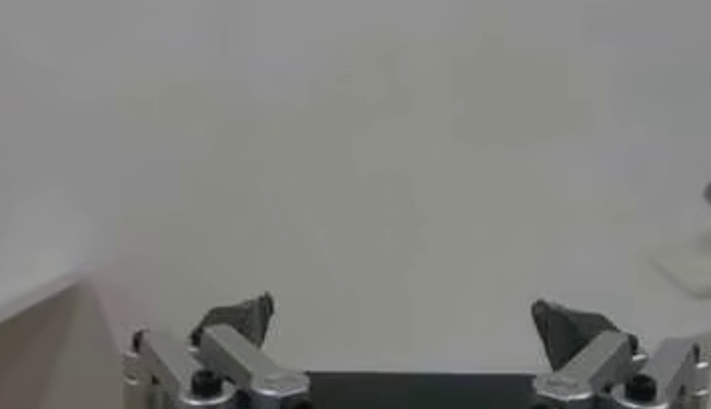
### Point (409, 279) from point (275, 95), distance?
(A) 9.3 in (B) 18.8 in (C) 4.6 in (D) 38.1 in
A

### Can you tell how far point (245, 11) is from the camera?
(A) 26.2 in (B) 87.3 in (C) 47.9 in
A

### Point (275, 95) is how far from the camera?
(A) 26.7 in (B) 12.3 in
A

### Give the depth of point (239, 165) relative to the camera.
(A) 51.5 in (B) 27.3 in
B

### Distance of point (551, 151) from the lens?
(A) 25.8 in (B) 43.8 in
A

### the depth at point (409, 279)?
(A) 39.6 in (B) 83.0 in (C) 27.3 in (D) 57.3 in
C

